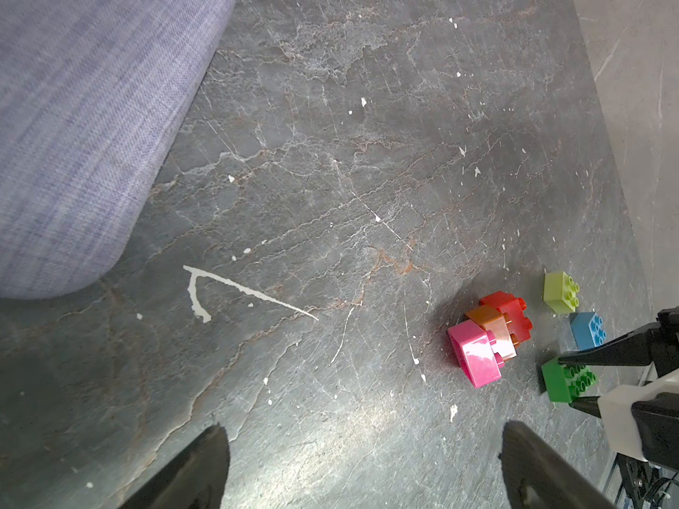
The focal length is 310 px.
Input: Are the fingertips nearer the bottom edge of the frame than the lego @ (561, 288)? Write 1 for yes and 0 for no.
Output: 1
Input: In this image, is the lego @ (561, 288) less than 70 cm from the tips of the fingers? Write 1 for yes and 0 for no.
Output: 1
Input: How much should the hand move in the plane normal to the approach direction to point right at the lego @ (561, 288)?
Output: right: 20.5 cm / down: 7.9 cm
